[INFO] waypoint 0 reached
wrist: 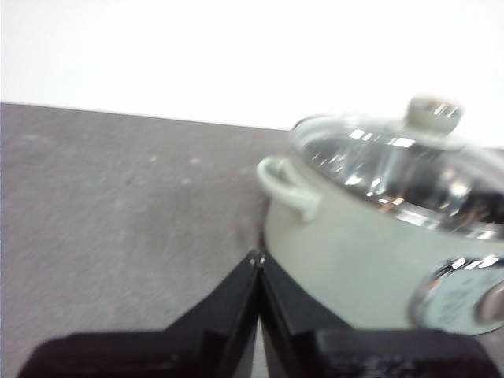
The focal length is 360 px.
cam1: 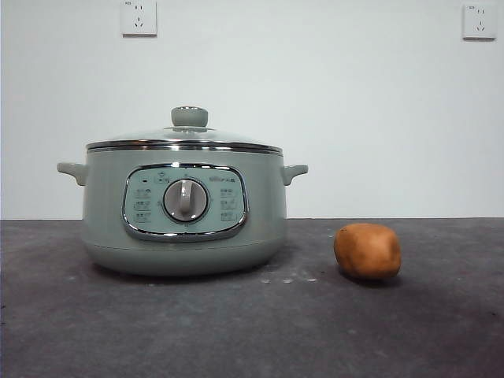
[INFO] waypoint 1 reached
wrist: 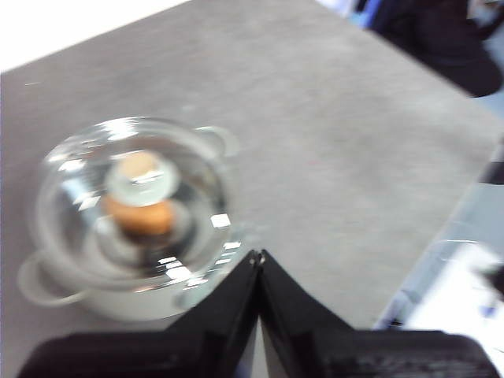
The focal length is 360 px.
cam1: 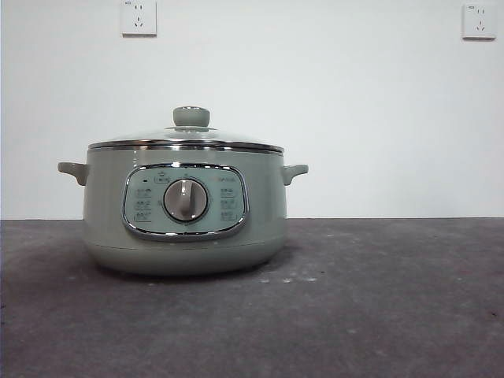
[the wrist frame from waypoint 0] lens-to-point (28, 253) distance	34.4 cm
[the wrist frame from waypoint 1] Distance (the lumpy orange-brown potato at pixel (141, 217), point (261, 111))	36.7 cm
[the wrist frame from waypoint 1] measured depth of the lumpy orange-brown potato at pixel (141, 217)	46.6 cm
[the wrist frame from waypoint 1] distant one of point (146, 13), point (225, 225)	Point (146, 13)
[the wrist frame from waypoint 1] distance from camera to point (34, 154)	59.8 cm
